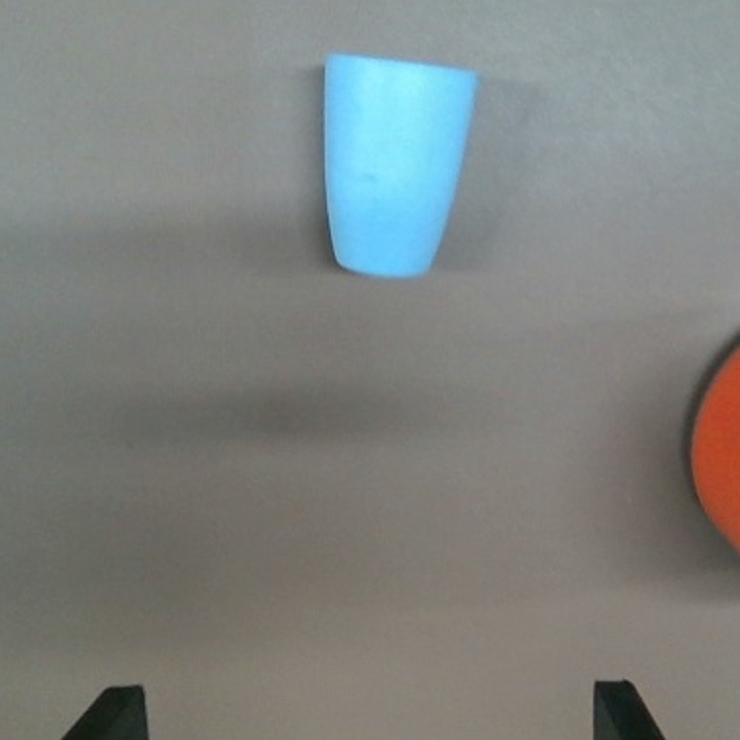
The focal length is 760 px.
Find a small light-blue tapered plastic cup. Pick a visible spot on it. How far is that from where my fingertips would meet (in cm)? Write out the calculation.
Where the fingertips would meet: at (371, 693), depth ≈ 16.4 cm
Small light-blue tapered plastic cup: at (398, 116), depth ≈ 35.6 cm
Ahead = object depth − fingertip depth = 35.6 − 16.4 = 19.2 cm
Right of the fingertips ≈ 0.0 cm
Down from the fingertips ≈ -20.2 cm
Total distance = √(ahead² + right² + down²) = √(19.2² + 0.0² + (-20.2)²) = 27.9 cm
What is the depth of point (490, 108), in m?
0.422
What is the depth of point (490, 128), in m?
0.426
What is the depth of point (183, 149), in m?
0.427
